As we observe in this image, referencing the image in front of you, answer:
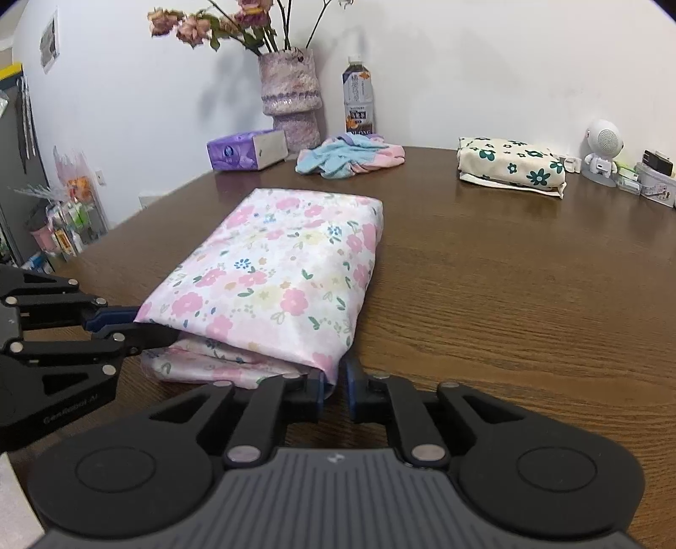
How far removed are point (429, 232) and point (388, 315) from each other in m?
0.13

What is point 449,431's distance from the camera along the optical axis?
71 millimetres

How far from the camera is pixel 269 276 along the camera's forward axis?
173mm

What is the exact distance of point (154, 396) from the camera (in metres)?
0.17

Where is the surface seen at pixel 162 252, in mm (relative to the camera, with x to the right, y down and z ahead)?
(-214, -41, 340)

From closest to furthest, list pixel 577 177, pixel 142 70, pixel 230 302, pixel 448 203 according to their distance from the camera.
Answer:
pixel 230 302 < pixel 448 203 < pixel 577 177 < pixel 142 70

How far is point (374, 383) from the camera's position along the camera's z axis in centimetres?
10.3

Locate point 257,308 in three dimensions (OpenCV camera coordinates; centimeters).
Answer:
(-4.0, 1.1, 15.5)

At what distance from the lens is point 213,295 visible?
0.541 ft

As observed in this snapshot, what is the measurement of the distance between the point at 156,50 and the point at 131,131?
1.327 feet

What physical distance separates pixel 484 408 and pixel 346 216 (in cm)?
17.4

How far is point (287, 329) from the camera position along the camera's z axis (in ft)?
0.48

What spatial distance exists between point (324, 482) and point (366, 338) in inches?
6.13

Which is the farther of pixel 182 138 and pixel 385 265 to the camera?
pixel 182 138

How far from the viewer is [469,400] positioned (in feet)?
0.26

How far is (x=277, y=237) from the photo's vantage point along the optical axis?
19.7 centimetres

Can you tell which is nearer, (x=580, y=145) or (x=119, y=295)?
(x=119, y=295)
